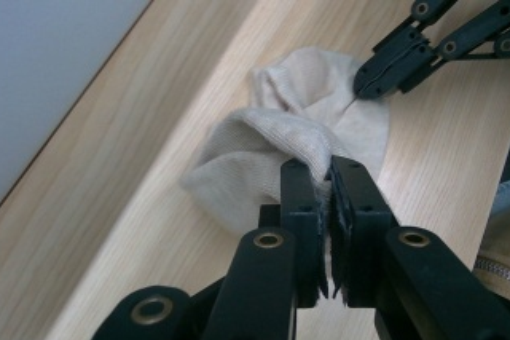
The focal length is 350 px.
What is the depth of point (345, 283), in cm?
8.9
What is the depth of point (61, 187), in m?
0.15
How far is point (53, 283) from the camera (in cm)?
14.6
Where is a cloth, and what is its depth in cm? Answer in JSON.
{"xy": [305, 122], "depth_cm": 13.0}
